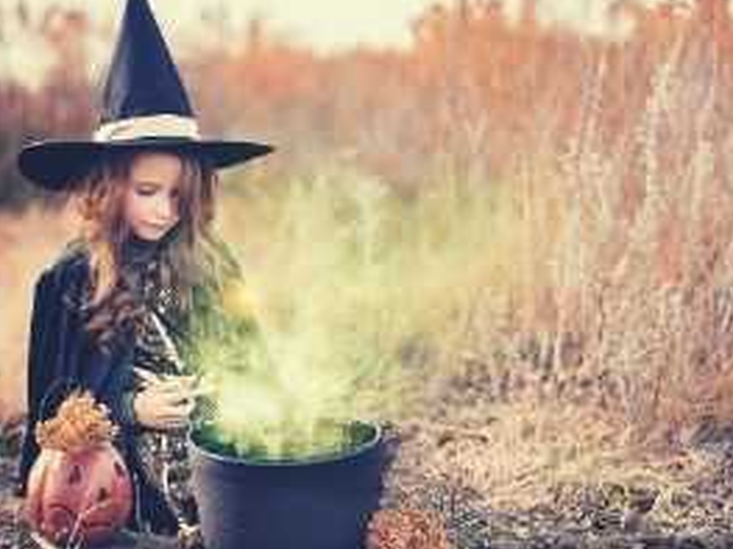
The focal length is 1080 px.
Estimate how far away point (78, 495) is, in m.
2.709
